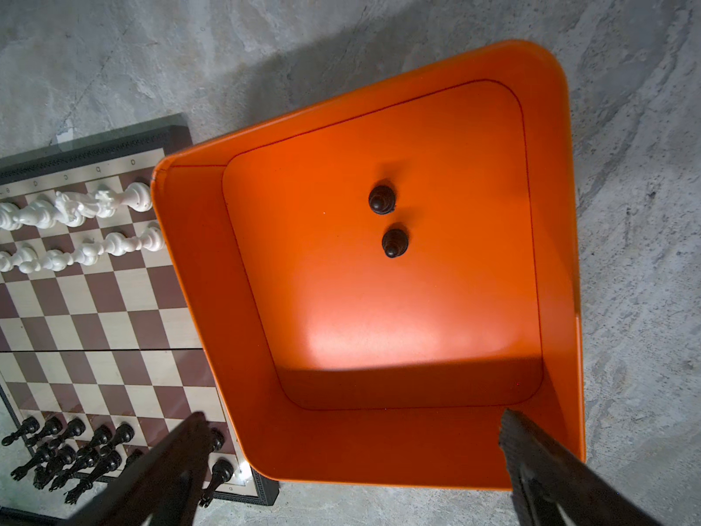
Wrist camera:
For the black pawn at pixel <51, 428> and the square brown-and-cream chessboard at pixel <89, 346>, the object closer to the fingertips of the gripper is the square brown-and-cream chessboard.
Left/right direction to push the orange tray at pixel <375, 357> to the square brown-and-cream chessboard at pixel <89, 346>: left.
